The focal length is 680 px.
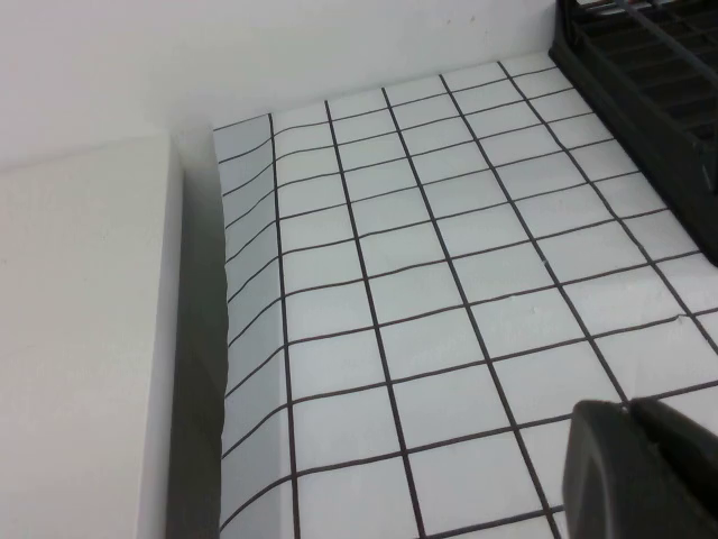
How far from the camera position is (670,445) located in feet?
0.314

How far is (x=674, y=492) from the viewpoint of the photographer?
0.083 meters

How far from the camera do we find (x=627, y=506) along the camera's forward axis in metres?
0.080

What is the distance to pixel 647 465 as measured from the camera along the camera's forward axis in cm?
8.9

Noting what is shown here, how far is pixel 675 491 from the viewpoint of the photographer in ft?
0.274

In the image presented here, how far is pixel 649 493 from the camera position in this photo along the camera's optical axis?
0.271ft

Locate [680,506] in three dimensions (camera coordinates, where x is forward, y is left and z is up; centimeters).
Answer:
(8.0, -3.7, -2.7)

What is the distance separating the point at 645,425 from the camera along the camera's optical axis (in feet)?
0.335

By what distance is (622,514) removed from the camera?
0.258ft

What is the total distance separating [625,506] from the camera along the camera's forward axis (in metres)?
0.080

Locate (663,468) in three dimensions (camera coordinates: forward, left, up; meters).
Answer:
(0.089, -0.039, -0.025)
